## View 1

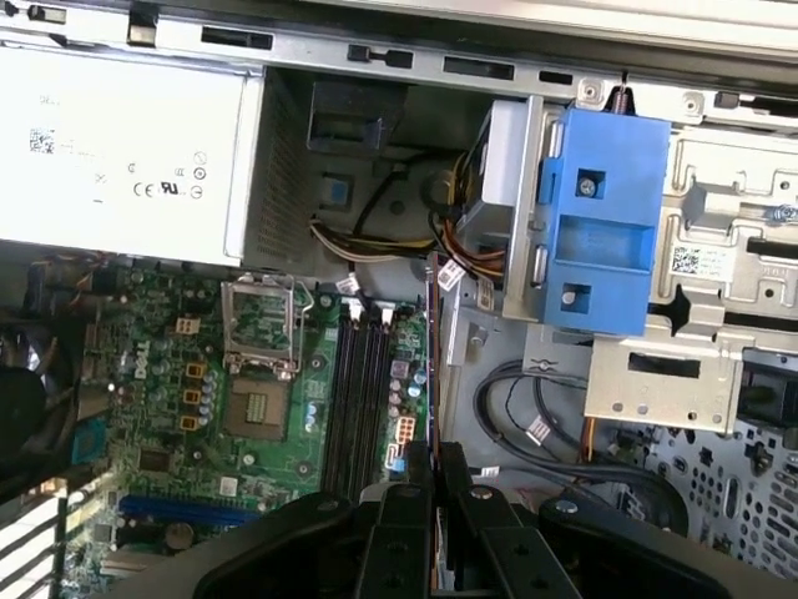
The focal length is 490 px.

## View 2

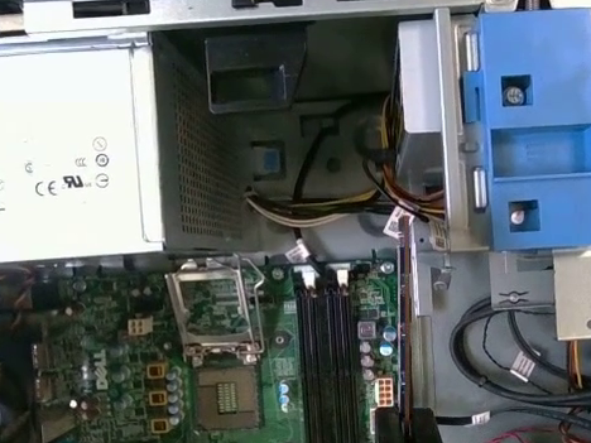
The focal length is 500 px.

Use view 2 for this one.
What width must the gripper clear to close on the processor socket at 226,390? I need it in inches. 1.6
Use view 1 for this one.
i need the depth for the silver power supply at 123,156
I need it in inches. 7.7
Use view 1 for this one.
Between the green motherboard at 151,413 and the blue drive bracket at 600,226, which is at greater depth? green motherboard
